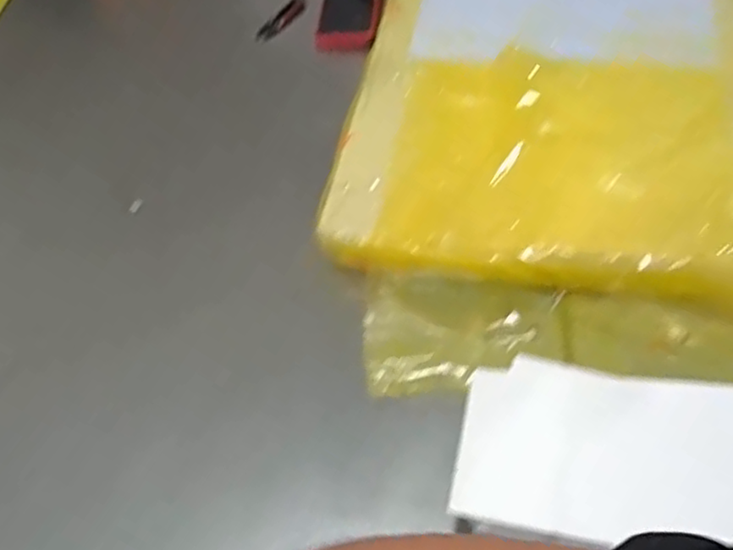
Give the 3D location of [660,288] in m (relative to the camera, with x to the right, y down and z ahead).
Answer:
(0.269, 0.013, 0.606)

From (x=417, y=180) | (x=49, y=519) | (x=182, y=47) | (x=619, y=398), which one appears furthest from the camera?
(x=182, y=47)

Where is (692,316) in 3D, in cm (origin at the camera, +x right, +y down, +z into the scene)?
(29.8, 3.8, 60.3)

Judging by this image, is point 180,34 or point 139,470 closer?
point 139,470

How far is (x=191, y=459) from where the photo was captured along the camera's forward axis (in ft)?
1.965

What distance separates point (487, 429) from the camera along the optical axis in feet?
1.567

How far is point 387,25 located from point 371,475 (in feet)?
1.854

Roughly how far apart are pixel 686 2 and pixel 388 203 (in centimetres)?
47.0

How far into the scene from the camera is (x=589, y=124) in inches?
28.00

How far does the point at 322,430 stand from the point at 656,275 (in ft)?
1.094

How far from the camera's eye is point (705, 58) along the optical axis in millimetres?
763

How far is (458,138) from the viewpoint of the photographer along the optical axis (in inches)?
28.28

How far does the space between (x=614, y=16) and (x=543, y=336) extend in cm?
44.5

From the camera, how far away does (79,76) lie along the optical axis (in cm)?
97.0

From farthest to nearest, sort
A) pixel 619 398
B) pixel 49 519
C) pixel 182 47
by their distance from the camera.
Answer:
1. pixel 182 47
2. pixel 49 519
3. pixel 619 398

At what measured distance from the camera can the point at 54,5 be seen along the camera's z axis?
106.0 cm

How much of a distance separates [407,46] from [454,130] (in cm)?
16.8

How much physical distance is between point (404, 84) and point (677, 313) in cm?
38.8

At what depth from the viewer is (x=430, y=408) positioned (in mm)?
600

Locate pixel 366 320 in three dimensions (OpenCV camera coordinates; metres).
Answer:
(0.002, 0.044, 0.647)

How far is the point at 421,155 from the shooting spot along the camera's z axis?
70.8cm

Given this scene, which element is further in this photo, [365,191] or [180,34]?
[180,34]

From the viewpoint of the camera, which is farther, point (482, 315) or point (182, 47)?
point (182, 47)
